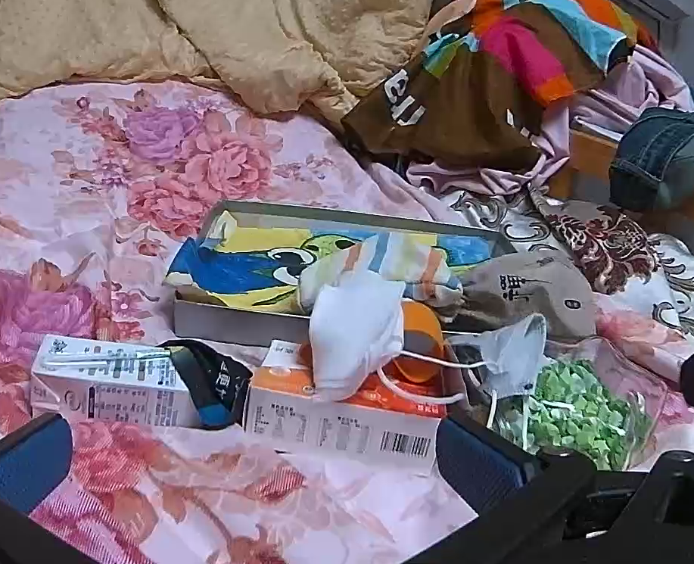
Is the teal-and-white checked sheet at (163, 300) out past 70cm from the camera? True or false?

Teal-and-white checked sheet not found.

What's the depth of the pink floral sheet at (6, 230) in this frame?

50.5cm.

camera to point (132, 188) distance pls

69.7cm.

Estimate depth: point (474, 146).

77.8cm.

